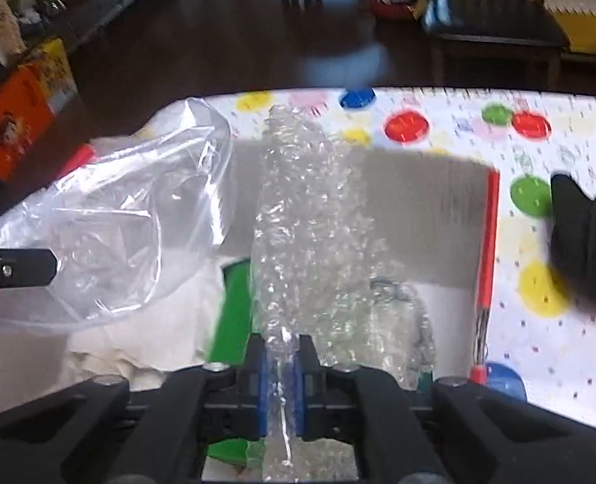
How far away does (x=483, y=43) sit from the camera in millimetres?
1212

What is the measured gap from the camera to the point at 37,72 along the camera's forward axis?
6.563 feet

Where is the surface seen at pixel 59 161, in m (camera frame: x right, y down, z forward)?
(-0.977, -0.326, 1.859)

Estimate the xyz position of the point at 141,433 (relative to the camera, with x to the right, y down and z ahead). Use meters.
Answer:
(-0.026, 0.032, 0.075)

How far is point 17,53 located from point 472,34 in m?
1.998

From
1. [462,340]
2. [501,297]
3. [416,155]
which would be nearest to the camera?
[416,155]

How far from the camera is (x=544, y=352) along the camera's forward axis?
0.921 feet

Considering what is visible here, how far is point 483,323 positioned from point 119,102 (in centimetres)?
225.8

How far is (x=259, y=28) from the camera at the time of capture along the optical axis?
2.456m

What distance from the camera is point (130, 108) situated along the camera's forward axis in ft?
6.817

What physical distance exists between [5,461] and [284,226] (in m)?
0.119

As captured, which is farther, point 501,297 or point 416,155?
point 501,297

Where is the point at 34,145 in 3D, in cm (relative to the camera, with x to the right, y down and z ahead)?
(-119.4, -43.6, 200.2)

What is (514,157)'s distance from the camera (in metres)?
0.404

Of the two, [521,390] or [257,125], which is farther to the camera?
[257,125]

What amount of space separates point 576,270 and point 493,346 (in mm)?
76

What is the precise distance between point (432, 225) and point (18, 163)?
210.5cm

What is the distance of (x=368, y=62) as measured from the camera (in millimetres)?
2015

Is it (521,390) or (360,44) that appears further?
(360,44)

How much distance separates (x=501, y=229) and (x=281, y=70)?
1889 mm

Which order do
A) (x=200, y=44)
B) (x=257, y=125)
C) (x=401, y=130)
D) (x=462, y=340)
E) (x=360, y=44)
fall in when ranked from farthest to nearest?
1. (x=200, y=44)
2. (x=360, y=44)
3. (x=257, y=125)
4. (x=401, y=130)
5. (x=462, y=340)

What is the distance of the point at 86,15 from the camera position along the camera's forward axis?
2.459 metres

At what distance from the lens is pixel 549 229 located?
1.133 ft
